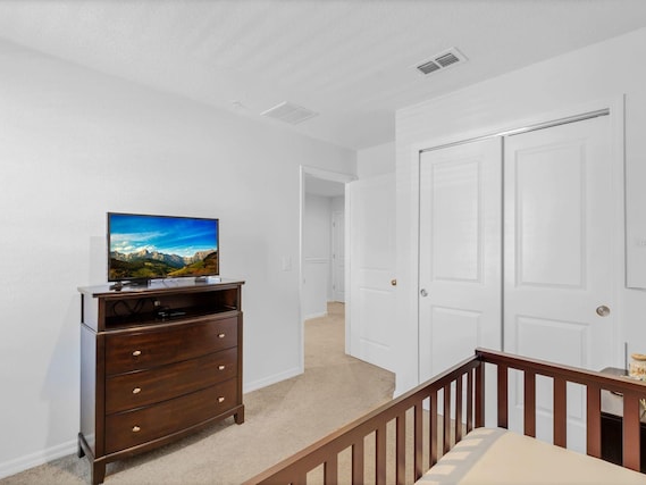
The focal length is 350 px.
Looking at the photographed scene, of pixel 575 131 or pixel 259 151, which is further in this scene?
pixel 259 151

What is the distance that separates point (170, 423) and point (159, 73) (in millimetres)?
2253

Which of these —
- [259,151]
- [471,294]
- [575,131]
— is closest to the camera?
[575,131]

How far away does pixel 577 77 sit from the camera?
6.90 feet

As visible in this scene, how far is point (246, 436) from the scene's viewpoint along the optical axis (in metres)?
2.33

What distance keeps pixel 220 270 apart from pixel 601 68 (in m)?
2.88

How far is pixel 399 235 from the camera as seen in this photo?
9.79 feet

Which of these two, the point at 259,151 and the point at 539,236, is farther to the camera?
the point at 259,151

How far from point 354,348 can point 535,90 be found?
118 inches

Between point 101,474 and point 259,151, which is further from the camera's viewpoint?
point 259,151

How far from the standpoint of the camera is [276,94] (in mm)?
2651

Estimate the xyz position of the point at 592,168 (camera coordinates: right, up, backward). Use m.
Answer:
(1.56, 0.43, -2.05)

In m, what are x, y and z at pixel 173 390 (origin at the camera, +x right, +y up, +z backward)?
(-0.92, -0.91, -2.11)

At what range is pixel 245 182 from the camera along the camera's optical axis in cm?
309

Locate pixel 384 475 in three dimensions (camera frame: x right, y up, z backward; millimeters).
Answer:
(199, -760, -1141)

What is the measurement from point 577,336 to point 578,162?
3.39 feet

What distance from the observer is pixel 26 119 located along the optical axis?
1.99m

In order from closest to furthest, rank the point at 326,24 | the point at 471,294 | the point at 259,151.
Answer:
the point at 326,24 < the point at 471,294 < the point at 259,151

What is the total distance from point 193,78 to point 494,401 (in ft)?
10.0

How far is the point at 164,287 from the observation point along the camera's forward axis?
2095mm

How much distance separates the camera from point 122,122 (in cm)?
238

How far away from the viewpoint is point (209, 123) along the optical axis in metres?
2.85

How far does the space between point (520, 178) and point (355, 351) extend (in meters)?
2.55
